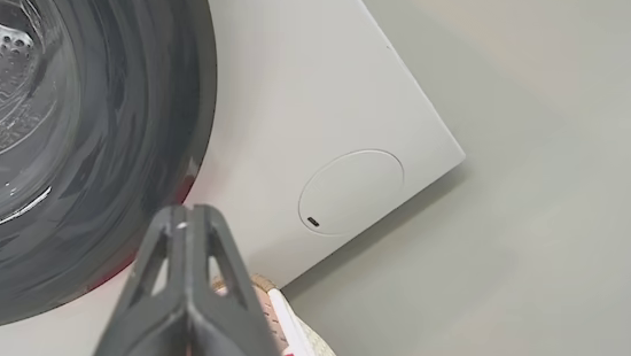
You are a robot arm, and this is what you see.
What's the distance to point (414, 177) from the camera position?
A) 321 mm
B) 619 mm
B)
What's the camera's distance to point (10, 39)?
A) 231 mm
B) 426 mm
C) 786 mm
B)
Depth of point (31, 193) from the viewer?
A) 980 mm
B) 220 mm
C) 465 mm
D) 2065 mm
C)
I need to know: is point (583, 157) over 400 mm from the camera?
A) No
B) Yes
B)
How far is point (457, 167) away from point (359, 209)?
A) 273 mm
B) 130 mm
B)
How far apart are point (414, 177) and point (10, 39) in real space, point to point?
A) 410 mm
B) 835 mm
A)
